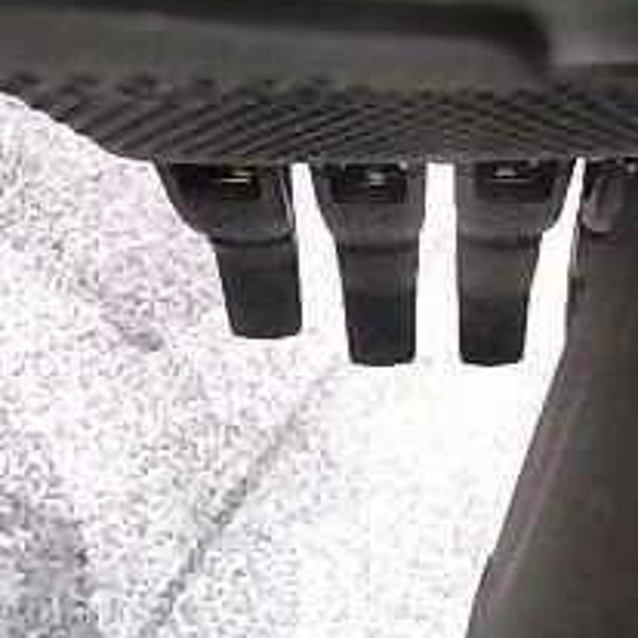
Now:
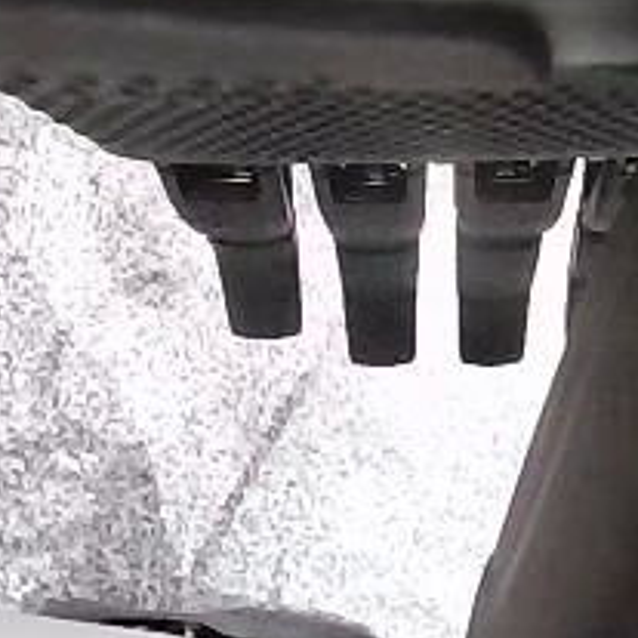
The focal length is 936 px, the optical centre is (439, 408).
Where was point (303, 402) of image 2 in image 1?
[258, 485]
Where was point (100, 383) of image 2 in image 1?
[42, 455]
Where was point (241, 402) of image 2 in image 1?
[192, 482]
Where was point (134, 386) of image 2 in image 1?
[79, 460]
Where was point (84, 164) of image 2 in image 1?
[48, 228]
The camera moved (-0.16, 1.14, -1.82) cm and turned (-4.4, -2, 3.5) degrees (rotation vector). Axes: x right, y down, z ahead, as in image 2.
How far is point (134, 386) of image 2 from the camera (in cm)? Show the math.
Same point in image 1: (79, 460)
Lens distortion: small
Corrected for the turn = (79, 460) rotated by (4.4, 2, -3.5) degrees = (118, 408)
Parallax in y = 408 - 386 = 22 px
Pixels from centre = 408 - 408 = 0 px
Depth = (focal length * move down - pixels from centre * move ahead) / parallax = (936 * 1.14 - 0 * (-1.82)) / 22 = (1067.04 - 0) / 22 = 1067.04 / 22 = 48.5 cm
